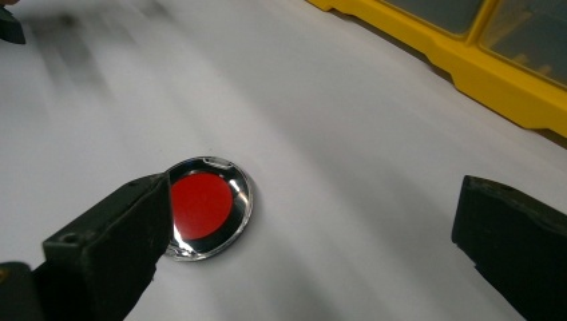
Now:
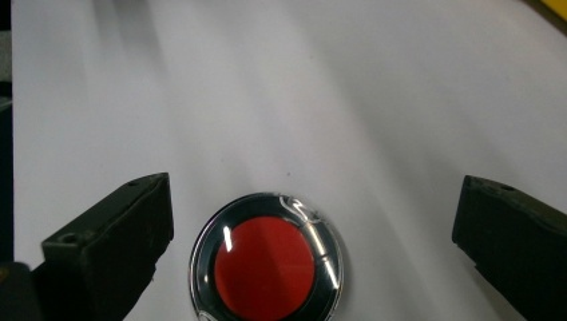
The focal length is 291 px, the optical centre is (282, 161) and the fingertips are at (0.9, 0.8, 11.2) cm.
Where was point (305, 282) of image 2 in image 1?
[226, 207]
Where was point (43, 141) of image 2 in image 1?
[11, 164]
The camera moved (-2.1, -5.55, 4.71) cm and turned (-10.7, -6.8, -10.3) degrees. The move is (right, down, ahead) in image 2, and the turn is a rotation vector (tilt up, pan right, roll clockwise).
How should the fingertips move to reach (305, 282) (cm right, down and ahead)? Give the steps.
Match in image 1: (226, 207)
Lens distortion: small
With the camera's turn undone = (226, 207) rotated by (10.7, 6.8, 10.3) degrees = (259, 145)
Parallax in y = 145 - 282 = -137 px
Pixels from centre = 145 - 161 = -16 px
Depth = (focal length × move down - pixels from centre × move ahead) / parallax = (291 × (-5.55) - (-16) × 4.71) / (-137) = (-1615.05 - (-75.36)) / (-137) = -1539.69 / (-137) = 11.2 cm
Right of the camera = (x - centre x) × depth / focal length = (305 - 282) × 11.2 / 291 = 0.9 cm
Down from the camera = (y - centre y) × depth / focal length = (282 - 161) × 11.2 / 291 = 4.7 cm
From the fingertips = (right, down, depth) - fingertips = (0.9, 4.7, 11.2) - (0.9, 0.8, 11.2) = (0.0, 3.9, 0.0) cm
Between the fingers? no
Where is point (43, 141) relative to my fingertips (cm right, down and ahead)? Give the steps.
Match in image 1: (11, 164)
Lens distortion: small
With the camera's turn undone = (11, 164) rotated by (10.7, 6.8, 10.3) degrees = (71, 69)
Parallax in y = 69 - 141 = -72 px
Pixels from centre = 69 - 161 = -92 px
Depth = (focal length × move down - pixels from centre × move ahead) / parallax = (291 × (-5.55) - (-92) × 4.71) / (-72) = (-1615.05 - (-433.32)) / (-72) = -1181.73 / (-72) = 16.4 cm
Right of the camera ≈ -13.6 cm
Down from the camera ≈ -1.2 cm
From the fingertips = (right, down, depth) - fingertips = (-13.6, -1.2, 16.4) - (0.9, 0.8, 11.2) = (-14.5, -2.0, 5.2) cm
Between the fingers? no
